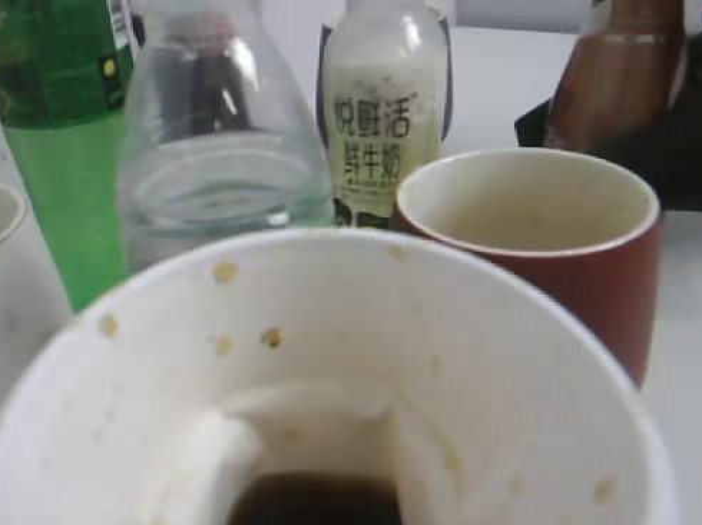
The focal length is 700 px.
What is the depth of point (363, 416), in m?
0.108
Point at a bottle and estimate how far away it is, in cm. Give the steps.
Position in the image: (222, 150)
Edges: (126, 138), (301, 97)
Apparent span = √((301 − 126)² + (138 − 97)²) = 180 px
True span ≈ 4.5 cm
Depth = focal length × true span / apparent span = 700 × 4.5 / 180 = 17.5 cm
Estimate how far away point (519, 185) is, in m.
0.253
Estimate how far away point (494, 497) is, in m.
0.096
